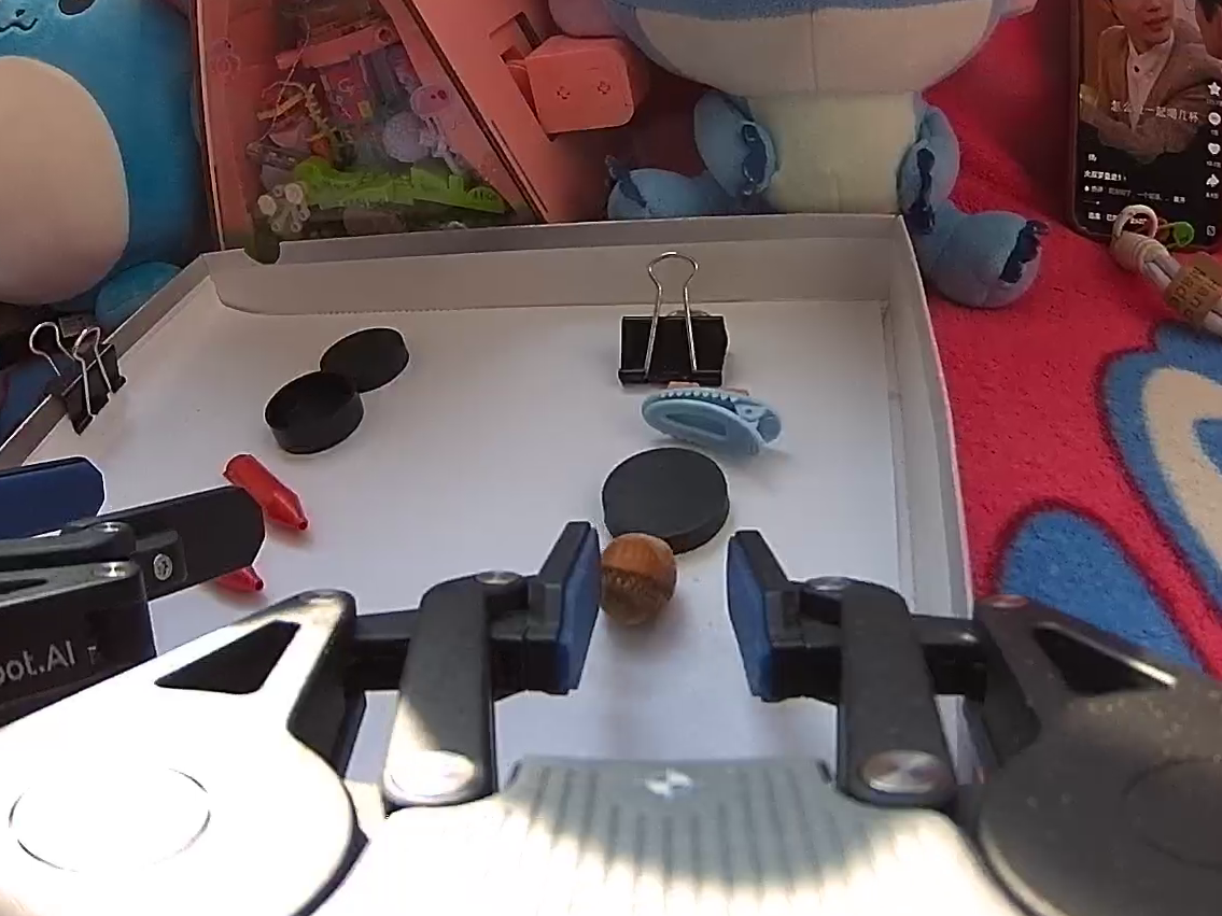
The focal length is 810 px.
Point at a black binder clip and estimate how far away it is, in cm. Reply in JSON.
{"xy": [684, 347], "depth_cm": 25.5}
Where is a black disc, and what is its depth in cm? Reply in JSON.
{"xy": [666, 492], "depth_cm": 20.9}
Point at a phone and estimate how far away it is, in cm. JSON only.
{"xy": [1151, 16], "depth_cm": 28.2}
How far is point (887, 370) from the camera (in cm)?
24.5
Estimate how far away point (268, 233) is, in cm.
32.6
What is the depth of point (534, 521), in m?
0.214
